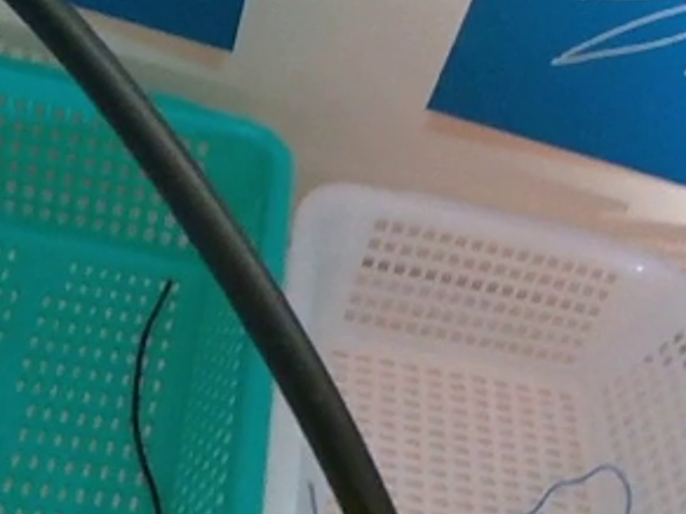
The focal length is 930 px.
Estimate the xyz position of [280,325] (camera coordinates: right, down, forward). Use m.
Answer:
(-0.004, 0.005, 0.067)

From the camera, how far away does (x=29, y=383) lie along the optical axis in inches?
20.46

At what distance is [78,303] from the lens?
564mm

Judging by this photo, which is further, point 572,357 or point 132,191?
point 572,357

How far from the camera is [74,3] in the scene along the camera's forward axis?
555 mm

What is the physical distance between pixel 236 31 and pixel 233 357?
0.670 ft

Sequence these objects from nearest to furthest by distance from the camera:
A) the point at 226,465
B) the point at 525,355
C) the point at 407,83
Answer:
1. the point at 226,465
2. the point at 407,83
3. the point at 525,355

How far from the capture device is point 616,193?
0.618 meters

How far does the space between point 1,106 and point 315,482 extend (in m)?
0.279

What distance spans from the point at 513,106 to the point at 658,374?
191 millimetres

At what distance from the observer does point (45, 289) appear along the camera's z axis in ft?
1.848

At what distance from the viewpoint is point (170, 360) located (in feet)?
1.814

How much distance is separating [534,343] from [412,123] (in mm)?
168

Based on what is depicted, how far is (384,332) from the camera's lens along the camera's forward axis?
1.967ft

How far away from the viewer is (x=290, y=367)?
0.067 meters

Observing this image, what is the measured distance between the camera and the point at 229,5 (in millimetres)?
546

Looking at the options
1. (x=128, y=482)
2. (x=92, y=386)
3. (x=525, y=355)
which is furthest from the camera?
(x=525, y=355)

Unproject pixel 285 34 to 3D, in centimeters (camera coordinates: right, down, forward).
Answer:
(-3.3, -13.2, 55.6)

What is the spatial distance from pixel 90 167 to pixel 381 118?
181mm

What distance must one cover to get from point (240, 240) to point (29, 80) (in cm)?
50.8

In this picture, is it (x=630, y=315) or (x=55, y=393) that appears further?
(x=630, y=315)

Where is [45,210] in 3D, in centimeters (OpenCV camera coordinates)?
(-18.1, -2.9, 58.2)

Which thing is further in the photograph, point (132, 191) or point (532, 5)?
point (132, 191)
